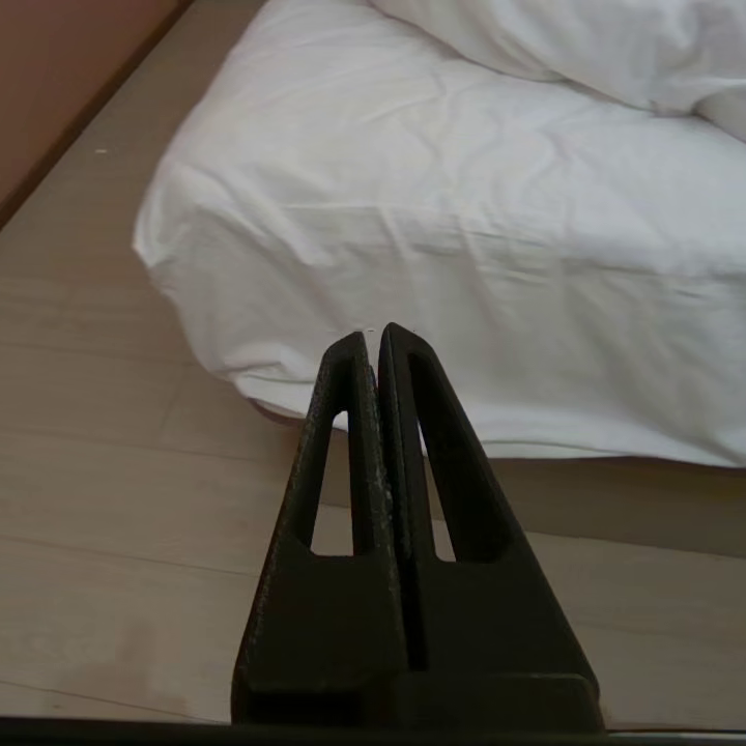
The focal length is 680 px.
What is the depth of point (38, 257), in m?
1.483
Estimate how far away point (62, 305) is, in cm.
137.3
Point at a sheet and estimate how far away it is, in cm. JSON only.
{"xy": [675, 307], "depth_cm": 59.8}
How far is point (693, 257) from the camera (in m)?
0.576
